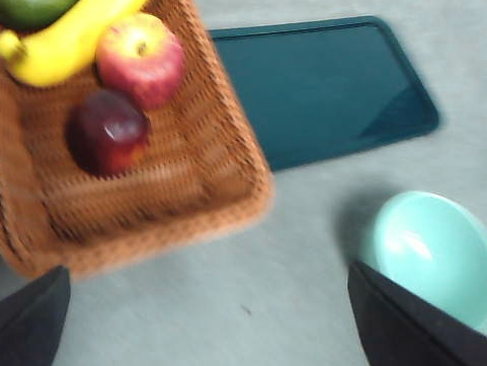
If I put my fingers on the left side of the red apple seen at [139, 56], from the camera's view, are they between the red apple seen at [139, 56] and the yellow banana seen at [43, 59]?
Yes.
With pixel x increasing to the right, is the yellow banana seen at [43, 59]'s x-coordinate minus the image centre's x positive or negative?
Negative.
